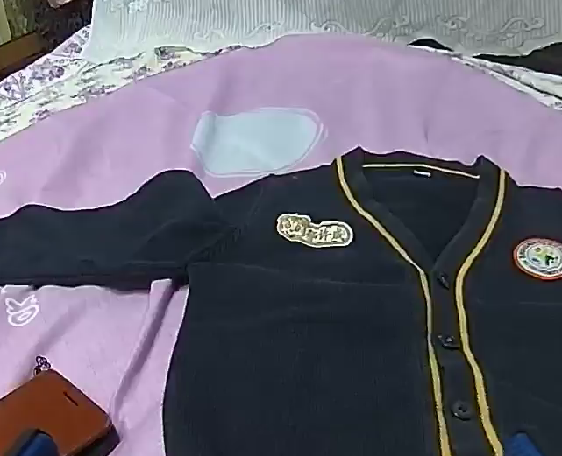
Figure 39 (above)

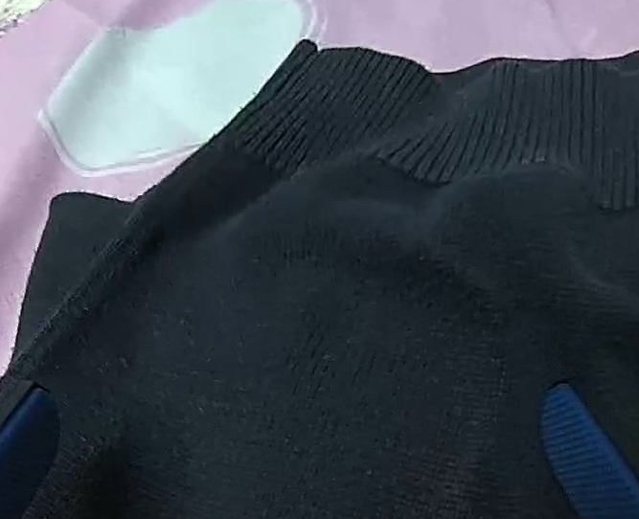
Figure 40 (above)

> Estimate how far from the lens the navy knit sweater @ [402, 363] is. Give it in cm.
12.2 cm
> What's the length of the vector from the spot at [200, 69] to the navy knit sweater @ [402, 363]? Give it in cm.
22.2 cm
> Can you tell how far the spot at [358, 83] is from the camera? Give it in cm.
18.8 cm
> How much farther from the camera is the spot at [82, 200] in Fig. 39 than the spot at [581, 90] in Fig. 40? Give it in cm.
36.0 cm
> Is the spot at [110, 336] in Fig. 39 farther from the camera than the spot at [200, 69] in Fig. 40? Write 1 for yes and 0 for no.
1
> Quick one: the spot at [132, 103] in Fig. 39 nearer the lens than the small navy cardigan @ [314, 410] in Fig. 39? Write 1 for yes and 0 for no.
0
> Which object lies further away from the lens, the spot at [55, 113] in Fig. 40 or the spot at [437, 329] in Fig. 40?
The spot at [55, 113] in Fig. 40
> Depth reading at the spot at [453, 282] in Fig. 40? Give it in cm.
12.9 cm
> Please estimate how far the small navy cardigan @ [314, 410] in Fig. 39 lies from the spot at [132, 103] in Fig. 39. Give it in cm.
57.7 cm
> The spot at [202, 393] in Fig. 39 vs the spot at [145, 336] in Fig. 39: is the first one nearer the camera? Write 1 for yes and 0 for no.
1
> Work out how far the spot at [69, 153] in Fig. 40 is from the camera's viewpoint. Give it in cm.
26.1 cm
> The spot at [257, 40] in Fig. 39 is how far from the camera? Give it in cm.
94.0 cm
